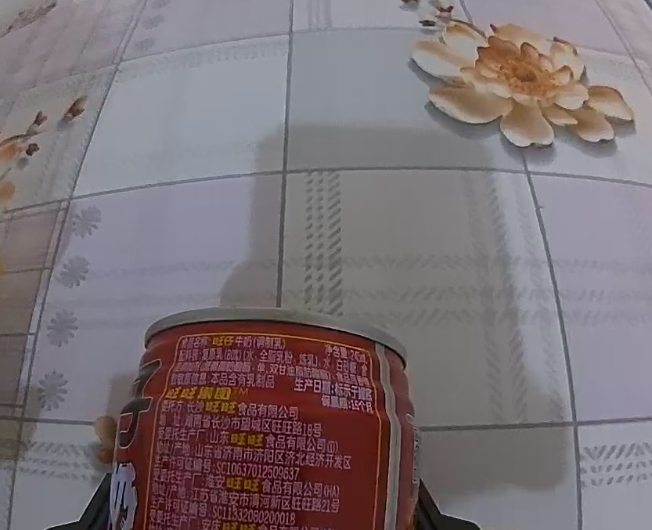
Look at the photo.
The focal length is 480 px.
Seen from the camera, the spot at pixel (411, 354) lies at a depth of 0.129 m.
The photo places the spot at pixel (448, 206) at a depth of 0.152 m.
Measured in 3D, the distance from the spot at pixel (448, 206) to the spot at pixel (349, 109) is 0.055 m.
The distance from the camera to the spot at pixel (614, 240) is 0.141 m.
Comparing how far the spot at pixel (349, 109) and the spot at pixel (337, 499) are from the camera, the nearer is the spot at pixel (337, 499).
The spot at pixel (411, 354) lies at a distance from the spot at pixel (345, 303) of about 0.024 m.
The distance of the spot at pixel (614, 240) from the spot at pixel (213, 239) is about 0.134 m.
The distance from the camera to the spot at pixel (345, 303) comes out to 0.138 m.
